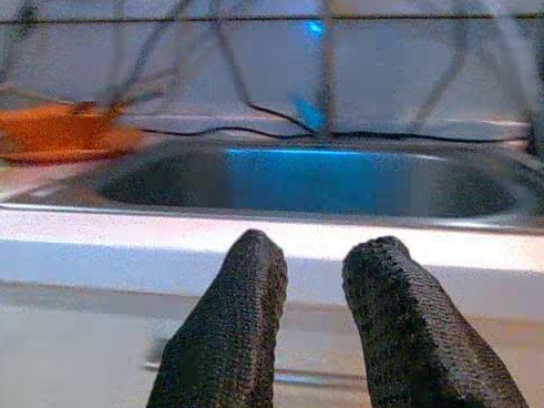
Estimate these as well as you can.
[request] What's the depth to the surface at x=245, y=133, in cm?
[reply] 79.4 centimeters
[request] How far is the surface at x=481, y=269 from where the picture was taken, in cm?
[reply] 25.4 centimeters
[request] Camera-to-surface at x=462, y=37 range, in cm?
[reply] 69.5 centimeters
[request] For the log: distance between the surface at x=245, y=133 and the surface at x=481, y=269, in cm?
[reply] 58.9 centimeters
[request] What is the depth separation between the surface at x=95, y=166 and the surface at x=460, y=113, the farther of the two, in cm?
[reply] 16.8 centimeters
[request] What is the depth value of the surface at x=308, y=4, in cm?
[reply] 71.4 centimeters
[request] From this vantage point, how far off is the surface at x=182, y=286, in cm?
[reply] 29.3 centimeters
